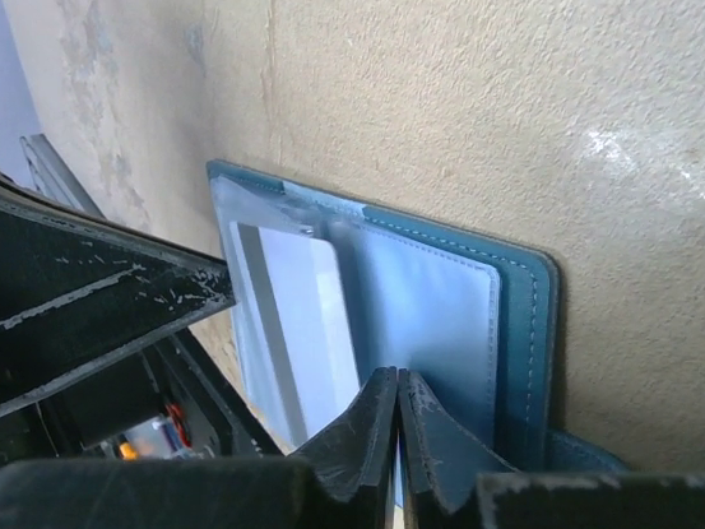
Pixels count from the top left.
(1) From where this photo was taken, how far away is point x=613, y=199?
Solution: I'd say 8.9 cm.
(2) Is it the case that point x=264, y=158 lies farther from the camera than point x=681, y=393? Reply YES or NO.
Solution: YES.
(3) nearer the camera? point x=305, y=198 or point x=335, y=36
Solution: Point x=335, y=36 is nearer.
(4) What's the depth of point x=232, y=246 in this frame?
Solution: Looks like 19.3 cm.
(5) How far off is point x=613, y=199 from point x=232, y=246?
Solution: Around 13.3 cm, point to point.
